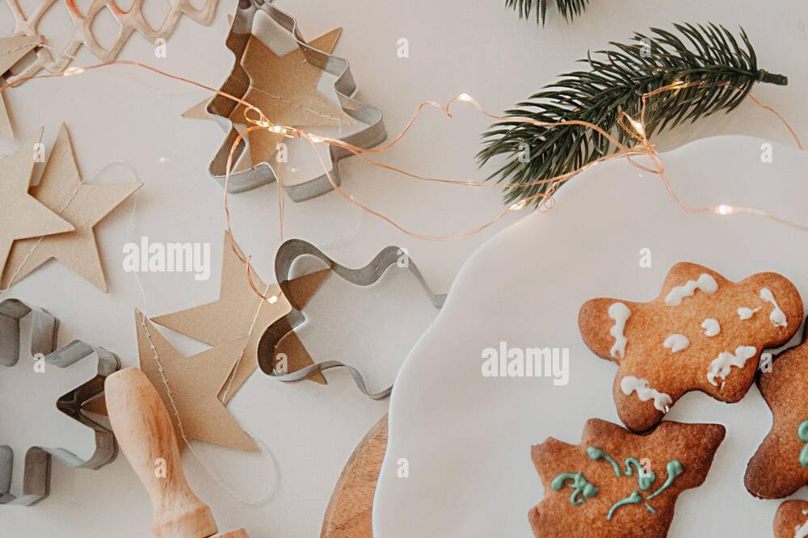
[INFO] the pine needle sprig @ (619,102) / the rolling pin handle @ (155,459) distance: 21 cm
[INFO] width across the pine needle sprig @ (619,102): 4 cm
[INFO] real length of the pine needle sprig @ (619,102): 11 cm
[INFO] viewer distance to the rolling pin handle @ (155,459): 50 cm
